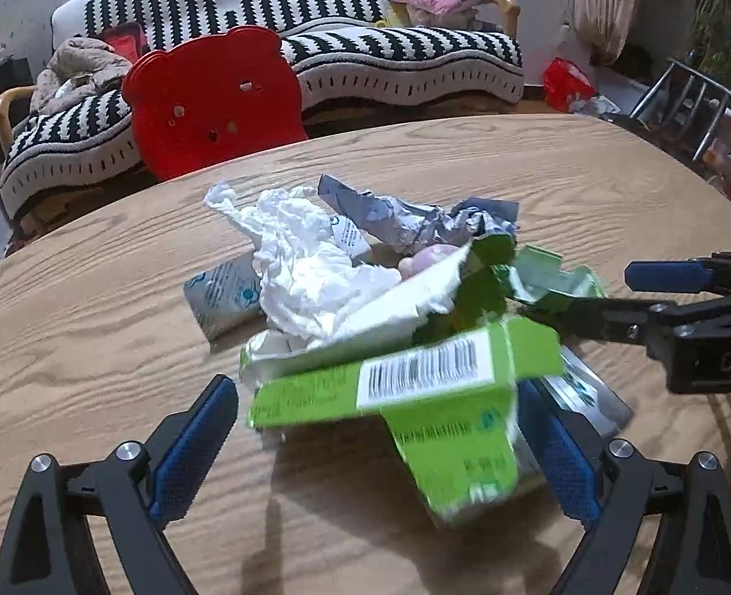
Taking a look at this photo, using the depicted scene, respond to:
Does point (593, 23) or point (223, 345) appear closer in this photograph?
point (223, 345)

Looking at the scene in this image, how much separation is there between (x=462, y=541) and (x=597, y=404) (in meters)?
0.085

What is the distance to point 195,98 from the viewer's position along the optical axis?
1.661 feet

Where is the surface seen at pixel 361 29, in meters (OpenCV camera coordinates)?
(-0.017, -0.817, 0.858)

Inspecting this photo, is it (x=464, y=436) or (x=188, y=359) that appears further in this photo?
(x=188, y=359)

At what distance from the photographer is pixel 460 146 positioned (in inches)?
13.39

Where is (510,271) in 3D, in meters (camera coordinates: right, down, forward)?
(0.074, -0.013, 0.170)

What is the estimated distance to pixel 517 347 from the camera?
0.285 feet

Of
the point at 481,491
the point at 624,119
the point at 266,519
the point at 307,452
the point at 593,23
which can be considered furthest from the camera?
the point at 593,23

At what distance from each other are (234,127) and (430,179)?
0.473m

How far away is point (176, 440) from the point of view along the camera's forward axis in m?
0.076

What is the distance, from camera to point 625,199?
0.281 m

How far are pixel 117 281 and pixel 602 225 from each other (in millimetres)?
396

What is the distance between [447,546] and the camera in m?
0.116

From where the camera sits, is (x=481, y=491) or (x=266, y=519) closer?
(x=481, y=491)

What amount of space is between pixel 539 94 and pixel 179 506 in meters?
2.522

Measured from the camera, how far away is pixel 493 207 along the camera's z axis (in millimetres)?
207

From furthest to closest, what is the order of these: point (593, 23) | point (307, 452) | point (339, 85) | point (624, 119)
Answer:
1. point (593, 23)
2. point (624, 119)
3. point (339, 85)
4. point (307, 452)

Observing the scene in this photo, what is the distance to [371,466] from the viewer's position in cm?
14.2

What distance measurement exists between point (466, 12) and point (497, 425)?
1.340m

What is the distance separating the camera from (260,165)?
320 mm

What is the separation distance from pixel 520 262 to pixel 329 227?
0.342ft

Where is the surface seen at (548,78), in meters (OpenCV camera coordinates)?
(1.170, -1.383, 1.719)
